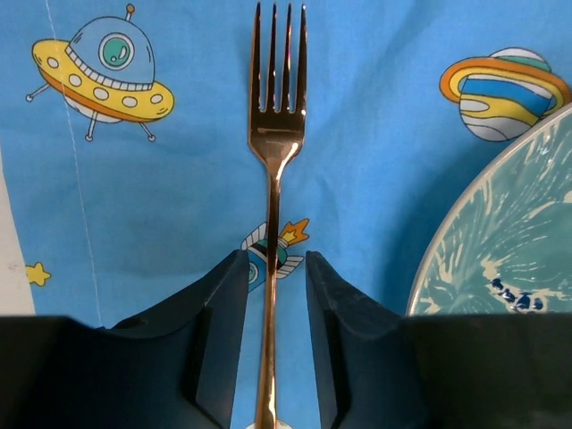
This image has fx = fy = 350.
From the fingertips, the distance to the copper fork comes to 5.5 cm.
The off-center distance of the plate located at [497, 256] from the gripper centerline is 9.8 cm right.
